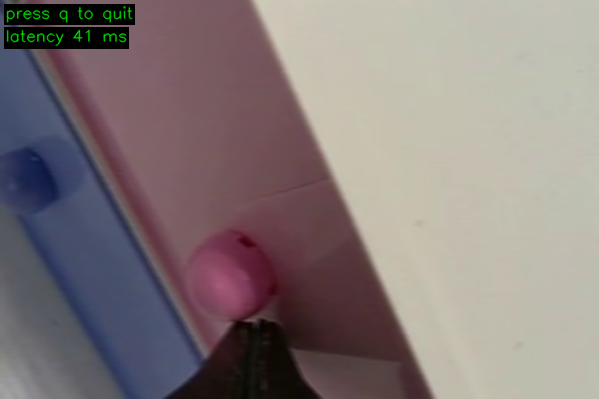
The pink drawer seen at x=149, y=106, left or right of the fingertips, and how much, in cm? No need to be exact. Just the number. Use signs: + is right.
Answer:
-2
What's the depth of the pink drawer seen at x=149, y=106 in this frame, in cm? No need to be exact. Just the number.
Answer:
13
